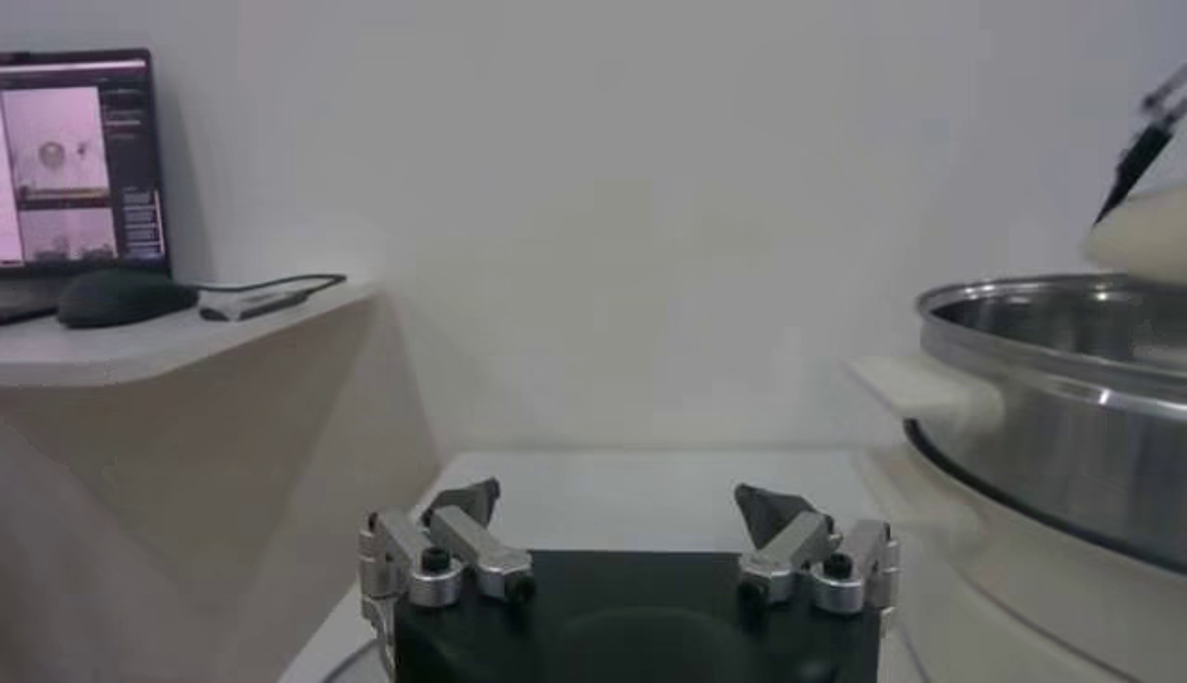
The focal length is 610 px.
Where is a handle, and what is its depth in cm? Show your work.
Location: (933, 394)
Opposite edges: (851, 369), (1002, 413)
Size in pixels = √((1002 − 851)² + (413 − 369)²) = 157 px
Actual size ≈ 7.8 cm
Distance = focal length × actual size ÷ size in pixels = 610 × 7.8 ÷ 157 = 30.3 cm
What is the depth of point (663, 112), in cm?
62.7
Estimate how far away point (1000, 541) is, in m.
0.285
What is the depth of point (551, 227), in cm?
66.5
